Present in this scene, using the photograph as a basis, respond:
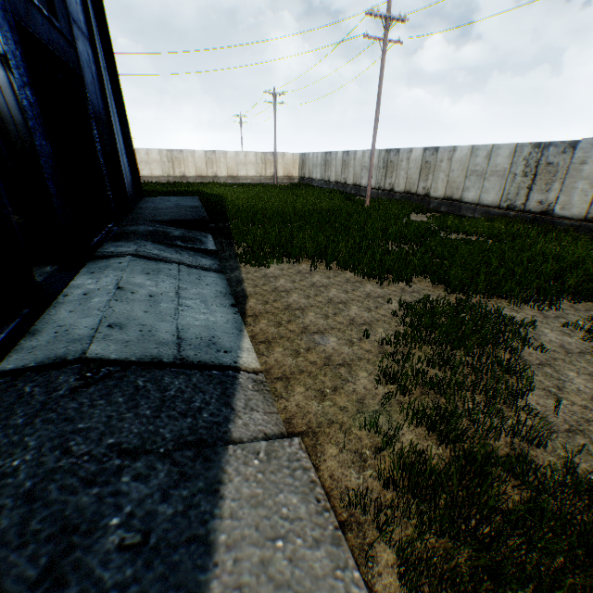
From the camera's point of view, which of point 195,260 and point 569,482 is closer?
point 569,482

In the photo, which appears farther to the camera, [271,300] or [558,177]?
[558,177]

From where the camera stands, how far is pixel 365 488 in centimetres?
286

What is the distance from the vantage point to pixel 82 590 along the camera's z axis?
1729mm

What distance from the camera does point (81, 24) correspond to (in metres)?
10.2

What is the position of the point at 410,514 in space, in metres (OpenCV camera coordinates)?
(1.00, 1.91, 2.60)

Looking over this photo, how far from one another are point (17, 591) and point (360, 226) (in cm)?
1214

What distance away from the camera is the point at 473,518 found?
2641 millimetres

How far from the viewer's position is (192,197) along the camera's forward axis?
59.6ft

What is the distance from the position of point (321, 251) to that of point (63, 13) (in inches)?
374

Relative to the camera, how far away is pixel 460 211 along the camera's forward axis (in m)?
17.0

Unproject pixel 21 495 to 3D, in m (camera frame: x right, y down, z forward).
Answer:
(-1.94, 1.41, 2.10)

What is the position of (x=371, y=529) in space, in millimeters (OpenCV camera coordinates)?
(640, 2000, 2545)

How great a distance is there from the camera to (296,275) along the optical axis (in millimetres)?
8133

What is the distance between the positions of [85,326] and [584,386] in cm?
715

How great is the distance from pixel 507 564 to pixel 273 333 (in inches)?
158

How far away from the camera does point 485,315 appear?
5734 millimetres

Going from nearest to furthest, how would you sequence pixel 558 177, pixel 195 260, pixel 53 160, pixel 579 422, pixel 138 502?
pixel 138 502
pixel 579 422
pixel 53 160
pixel 195 260
pixel 558 177

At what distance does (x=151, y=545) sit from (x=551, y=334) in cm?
684

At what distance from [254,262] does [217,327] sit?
4.17 meters

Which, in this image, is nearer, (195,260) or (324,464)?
(324,464)

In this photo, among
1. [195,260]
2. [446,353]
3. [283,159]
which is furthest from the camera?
[283,159]

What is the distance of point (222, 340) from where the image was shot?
16.0 ft
